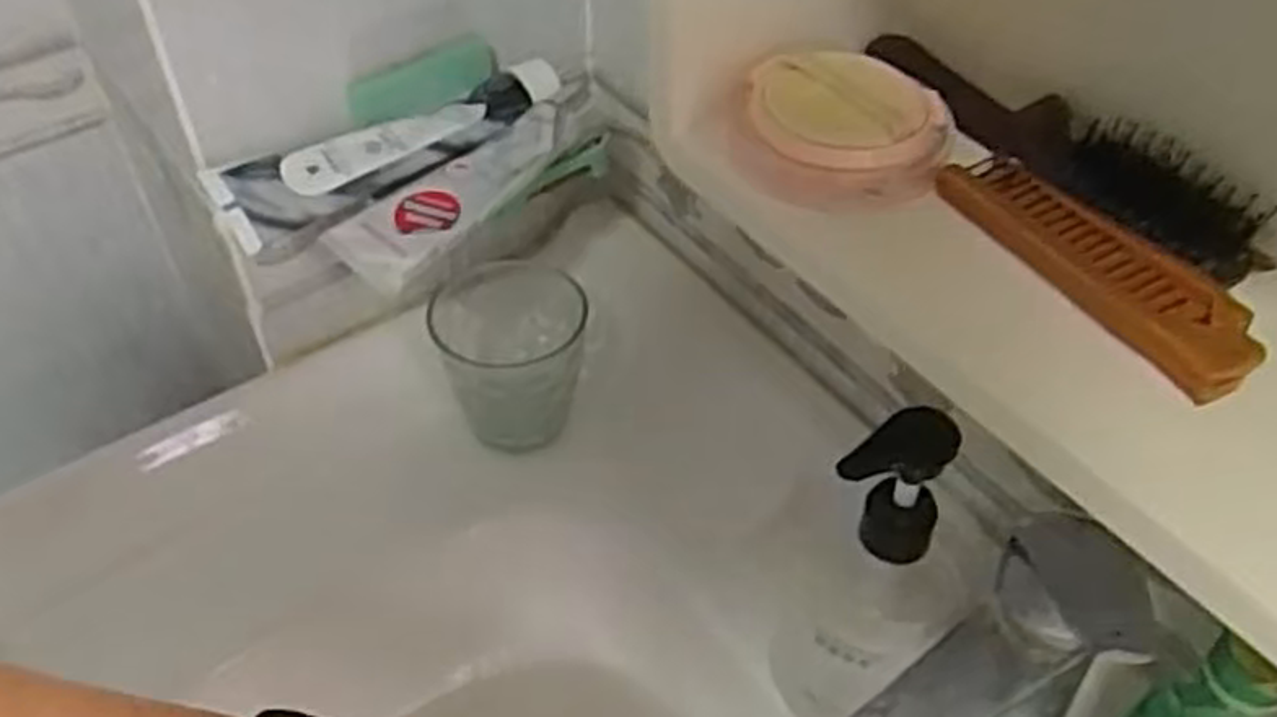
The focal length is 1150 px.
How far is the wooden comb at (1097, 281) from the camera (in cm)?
35.1
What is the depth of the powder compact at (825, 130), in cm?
39.3
